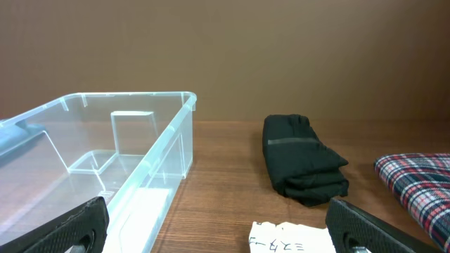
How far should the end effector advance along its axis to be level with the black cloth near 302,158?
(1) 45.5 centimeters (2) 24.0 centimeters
2
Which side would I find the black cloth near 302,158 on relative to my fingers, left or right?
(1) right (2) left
1
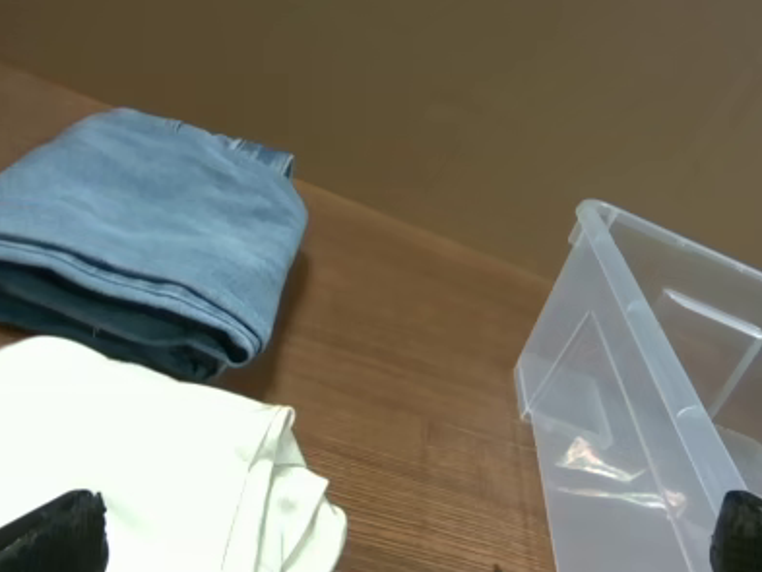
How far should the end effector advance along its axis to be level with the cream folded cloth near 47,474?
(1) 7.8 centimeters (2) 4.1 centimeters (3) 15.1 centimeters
1
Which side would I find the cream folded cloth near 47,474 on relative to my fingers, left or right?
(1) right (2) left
2
